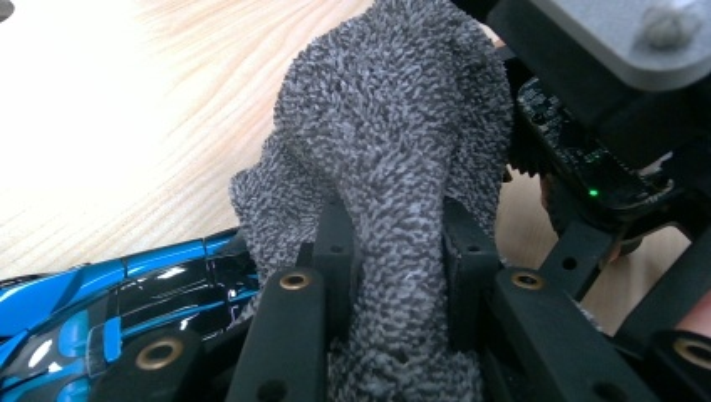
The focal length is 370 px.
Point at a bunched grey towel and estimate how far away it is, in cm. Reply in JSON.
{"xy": [394, 126], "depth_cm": 8.4}
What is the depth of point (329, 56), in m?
0.10
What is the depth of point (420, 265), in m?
0.07
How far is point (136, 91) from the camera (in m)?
0.20
